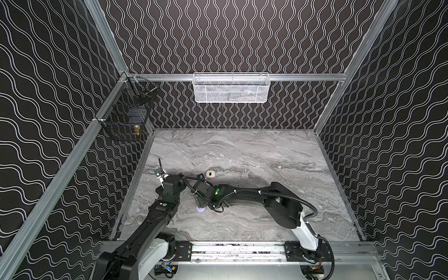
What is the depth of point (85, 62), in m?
0.676
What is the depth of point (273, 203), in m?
0.510
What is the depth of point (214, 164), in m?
1.051
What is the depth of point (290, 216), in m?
0.520
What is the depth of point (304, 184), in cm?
97.6
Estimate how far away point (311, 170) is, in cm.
102.7
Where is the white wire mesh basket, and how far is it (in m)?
(245, 89), 0.967 m
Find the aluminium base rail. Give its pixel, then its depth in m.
(201, 252), 0.773 m
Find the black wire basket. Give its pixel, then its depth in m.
(124, 113), 0.952 m
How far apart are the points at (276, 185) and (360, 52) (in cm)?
80.4
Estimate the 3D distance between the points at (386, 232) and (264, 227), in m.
0.485
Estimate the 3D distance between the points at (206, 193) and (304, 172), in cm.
63.3
